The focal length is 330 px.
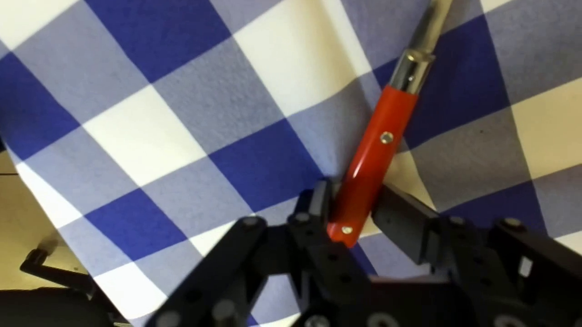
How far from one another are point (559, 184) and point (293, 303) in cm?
15.4

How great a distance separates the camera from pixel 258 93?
150 millimetres

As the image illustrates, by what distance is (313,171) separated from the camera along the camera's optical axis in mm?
168

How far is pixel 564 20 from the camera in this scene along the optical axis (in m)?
0.127

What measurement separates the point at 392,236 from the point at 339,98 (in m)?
0.063

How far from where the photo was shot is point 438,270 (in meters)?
0.094

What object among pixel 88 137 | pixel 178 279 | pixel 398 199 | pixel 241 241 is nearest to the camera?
pixel 241 241

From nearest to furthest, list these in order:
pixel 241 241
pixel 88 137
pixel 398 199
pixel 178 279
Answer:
pixel 241 241
pixel 398 199
pixel 88 137
pixel 178 279

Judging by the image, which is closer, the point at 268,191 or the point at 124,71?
the point at 124,71

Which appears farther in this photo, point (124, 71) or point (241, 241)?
point (124, 71)

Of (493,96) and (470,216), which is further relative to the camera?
(470,216)

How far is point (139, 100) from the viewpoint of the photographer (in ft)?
0.511

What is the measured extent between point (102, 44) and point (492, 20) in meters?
0.161

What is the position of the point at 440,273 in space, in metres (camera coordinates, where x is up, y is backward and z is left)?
(-0.031, -0.092, -0.041)

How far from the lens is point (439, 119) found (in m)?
0.150

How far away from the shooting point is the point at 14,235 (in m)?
1.394

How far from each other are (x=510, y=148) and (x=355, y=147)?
0.071 meters

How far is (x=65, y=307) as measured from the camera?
0.833m

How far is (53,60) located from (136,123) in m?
0.043

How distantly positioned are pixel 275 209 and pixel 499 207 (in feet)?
0.377

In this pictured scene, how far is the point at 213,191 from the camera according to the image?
0.178m

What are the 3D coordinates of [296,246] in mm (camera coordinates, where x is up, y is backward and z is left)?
(-28, -110, -2)

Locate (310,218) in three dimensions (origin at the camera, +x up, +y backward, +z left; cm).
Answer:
(-2.1, -12.4, -0.7)
